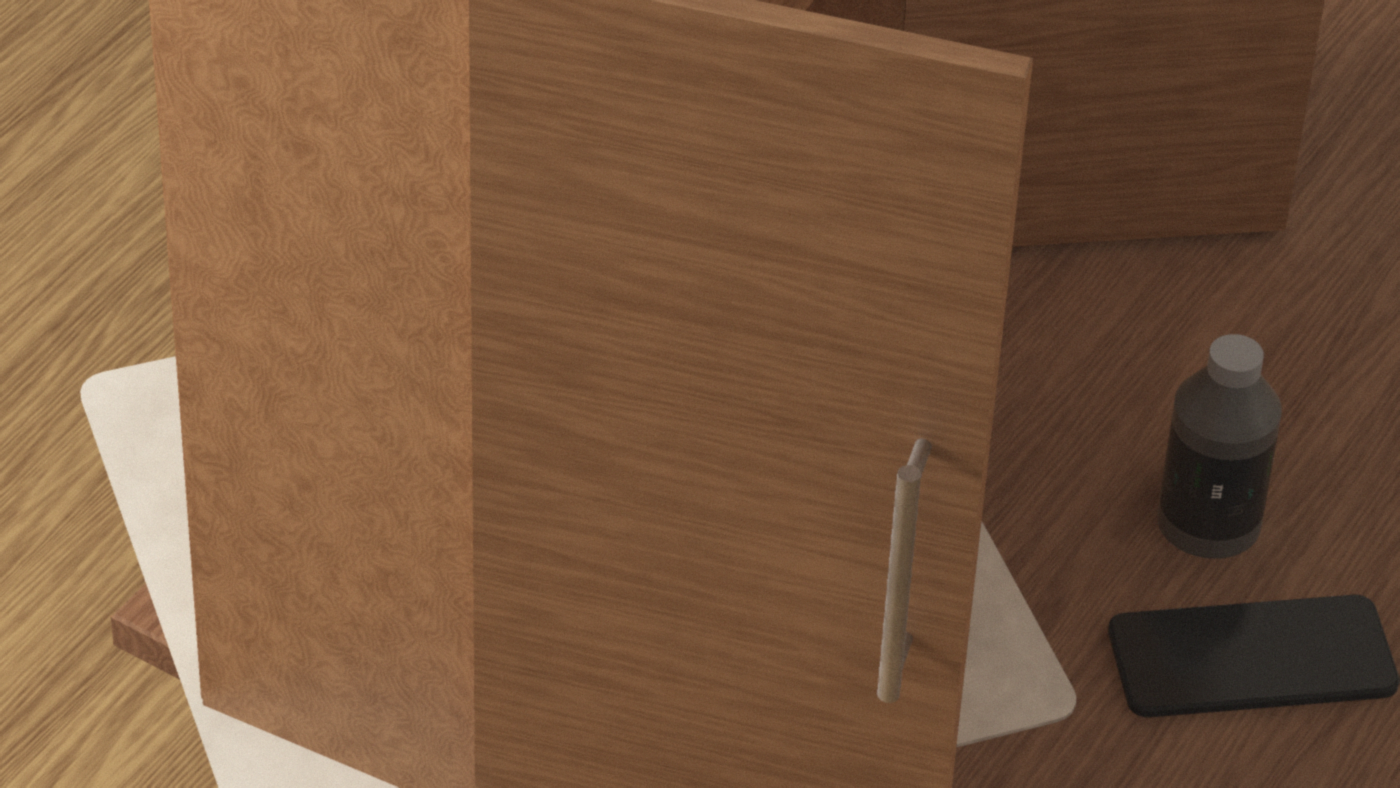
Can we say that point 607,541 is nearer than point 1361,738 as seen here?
Yes

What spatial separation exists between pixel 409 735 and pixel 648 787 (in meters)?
0.141

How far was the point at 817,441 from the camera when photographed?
2.038 meters

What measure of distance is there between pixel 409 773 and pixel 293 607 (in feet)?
0.387

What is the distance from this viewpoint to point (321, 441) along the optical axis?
217.7 cm

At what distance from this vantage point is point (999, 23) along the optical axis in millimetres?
2531

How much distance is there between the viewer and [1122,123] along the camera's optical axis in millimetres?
2598

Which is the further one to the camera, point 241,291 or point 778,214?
point 241,291

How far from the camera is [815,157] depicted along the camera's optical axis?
191.7cm

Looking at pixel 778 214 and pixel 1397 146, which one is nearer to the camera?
pixel 778 214

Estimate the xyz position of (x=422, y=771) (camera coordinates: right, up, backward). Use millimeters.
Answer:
(-149, -202, -2317)

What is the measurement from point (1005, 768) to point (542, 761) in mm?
272

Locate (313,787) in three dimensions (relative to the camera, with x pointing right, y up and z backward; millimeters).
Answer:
(-209, -213, -2335)

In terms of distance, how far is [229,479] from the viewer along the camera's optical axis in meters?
2.233

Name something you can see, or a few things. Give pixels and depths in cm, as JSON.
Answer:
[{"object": "phone", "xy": [1252, 655], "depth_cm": 241.8}]

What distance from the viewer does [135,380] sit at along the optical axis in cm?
255.5

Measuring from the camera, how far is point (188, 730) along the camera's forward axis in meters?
3.465

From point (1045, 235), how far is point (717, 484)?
62.9 centimetres
